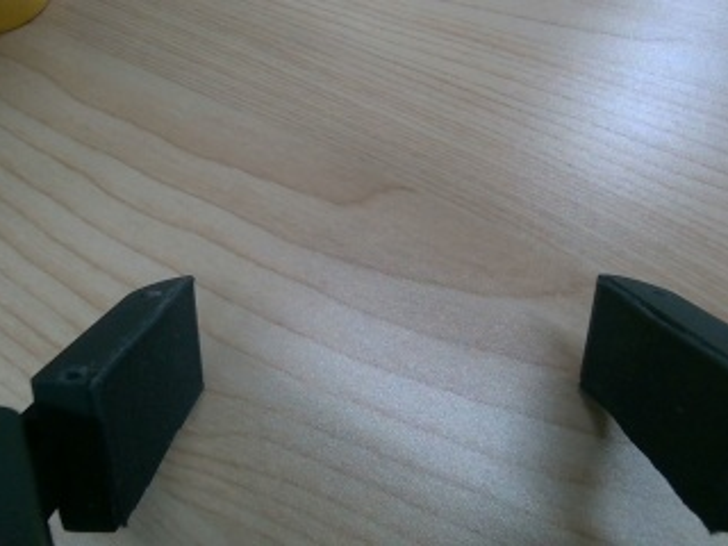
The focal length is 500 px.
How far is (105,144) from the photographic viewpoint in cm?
14.4

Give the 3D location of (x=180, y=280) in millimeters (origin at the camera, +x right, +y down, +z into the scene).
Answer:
(-33, 1, 87)

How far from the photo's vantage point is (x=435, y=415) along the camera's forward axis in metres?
0.106

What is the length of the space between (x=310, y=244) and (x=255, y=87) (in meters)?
0.062

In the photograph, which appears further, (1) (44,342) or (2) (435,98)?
(2) (435,98)

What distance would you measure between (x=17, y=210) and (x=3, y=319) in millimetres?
33

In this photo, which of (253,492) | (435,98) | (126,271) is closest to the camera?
(253,492)

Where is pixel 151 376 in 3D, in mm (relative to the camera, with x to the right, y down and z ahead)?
(-32, 16, 74)

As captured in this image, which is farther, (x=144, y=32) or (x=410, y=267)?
(x=144, y=32)

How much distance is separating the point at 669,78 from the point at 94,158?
0.177m

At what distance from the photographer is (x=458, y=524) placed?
0.096m

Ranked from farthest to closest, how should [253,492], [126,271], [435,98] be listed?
1. [435,98]
2. [126,271]
3. [253,492]

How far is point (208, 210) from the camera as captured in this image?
0.132 m

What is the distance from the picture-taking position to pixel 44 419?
0.062 meters

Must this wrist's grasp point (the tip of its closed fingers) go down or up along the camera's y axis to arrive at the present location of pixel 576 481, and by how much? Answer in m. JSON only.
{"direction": "down", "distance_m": 0.034}

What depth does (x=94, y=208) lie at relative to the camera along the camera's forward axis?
0.132m

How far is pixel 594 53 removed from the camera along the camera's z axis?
163 mm

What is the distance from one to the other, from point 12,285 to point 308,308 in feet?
0.247

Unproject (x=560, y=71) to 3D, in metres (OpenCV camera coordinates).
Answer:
(0.063, -0.064, 0.158)

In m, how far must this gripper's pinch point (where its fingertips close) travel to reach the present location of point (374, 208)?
0.033

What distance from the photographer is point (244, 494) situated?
3.88 inches

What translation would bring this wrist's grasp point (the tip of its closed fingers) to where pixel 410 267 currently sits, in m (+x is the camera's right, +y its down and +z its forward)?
(0.006, -0.010, 0.012)

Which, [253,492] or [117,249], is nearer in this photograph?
[253,492]

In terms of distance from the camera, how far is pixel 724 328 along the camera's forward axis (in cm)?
7.3

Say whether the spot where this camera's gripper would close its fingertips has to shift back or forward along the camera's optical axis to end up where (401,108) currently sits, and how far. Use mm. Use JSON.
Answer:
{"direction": "forward", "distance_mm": 38}

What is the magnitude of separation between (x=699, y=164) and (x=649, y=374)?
0.091 meters

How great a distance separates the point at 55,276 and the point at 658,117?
6.88 inches
